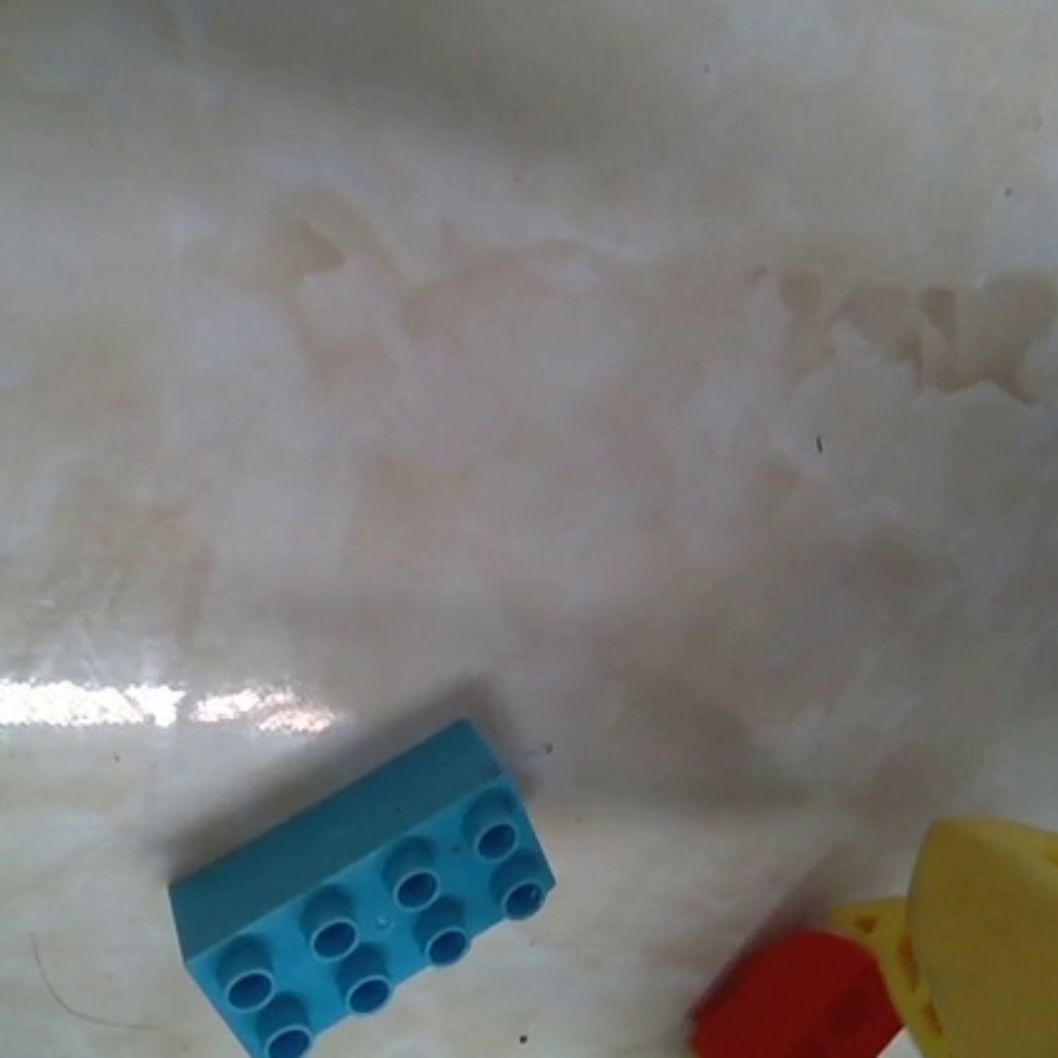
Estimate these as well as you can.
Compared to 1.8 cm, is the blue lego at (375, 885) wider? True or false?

True

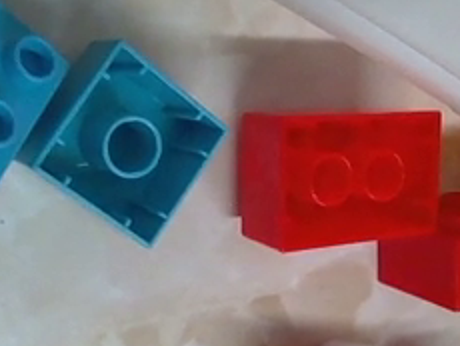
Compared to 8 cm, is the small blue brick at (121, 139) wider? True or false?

False

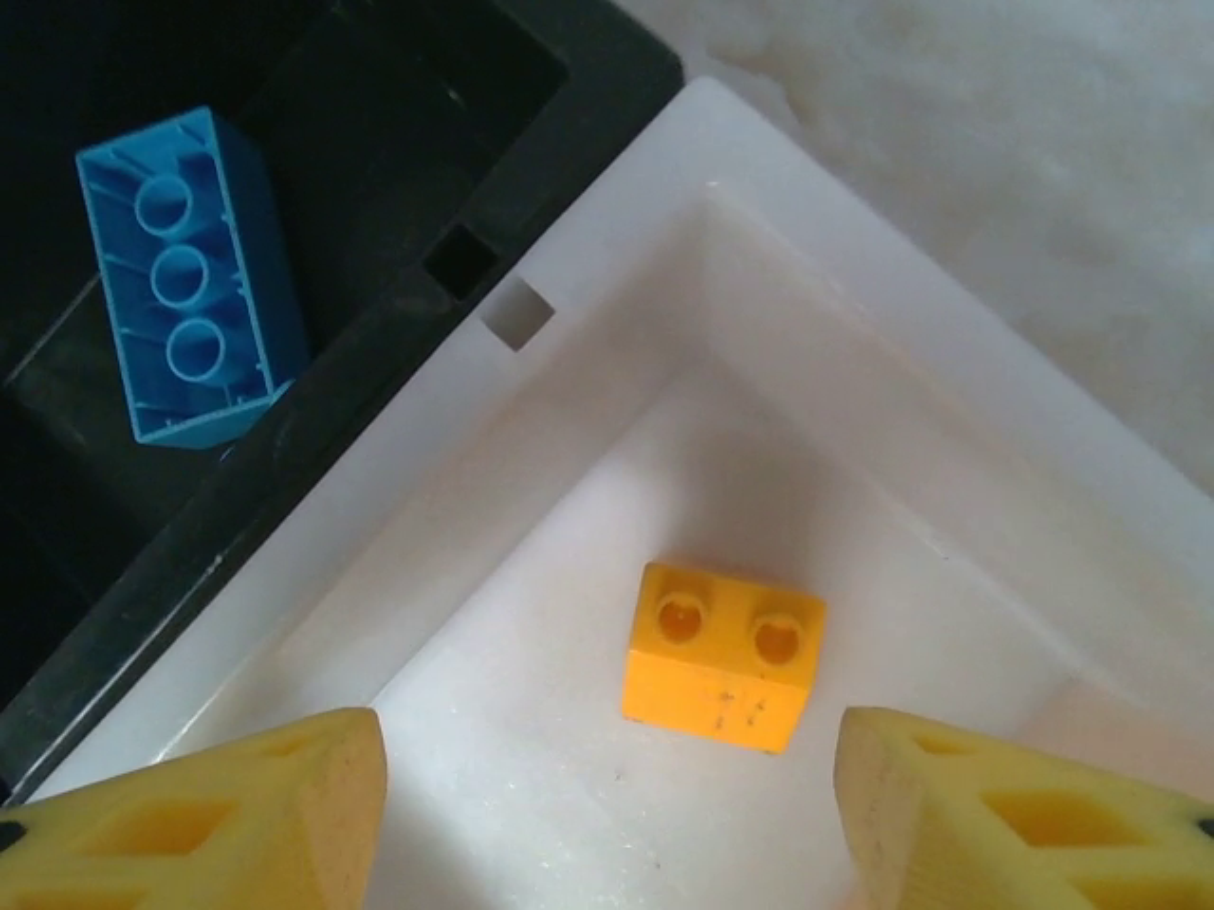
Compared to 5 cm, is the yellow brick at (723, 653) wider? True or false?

False

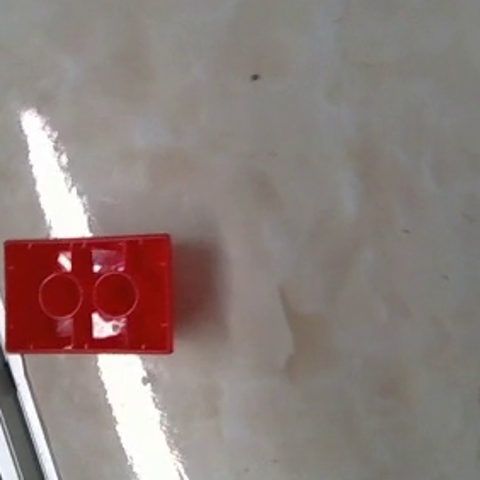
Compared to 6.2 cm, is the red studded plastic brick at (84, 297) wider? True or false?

False

